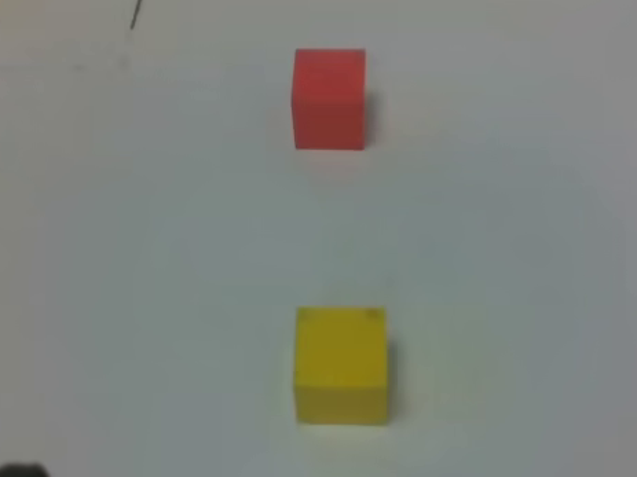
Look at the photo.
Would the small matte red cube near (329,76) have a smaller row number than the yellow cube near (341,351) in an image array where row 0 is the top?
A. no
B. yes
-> B.
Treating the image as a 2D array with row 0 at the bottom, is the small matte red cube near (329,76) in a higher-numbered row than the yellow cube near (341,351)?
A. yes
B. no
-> A.
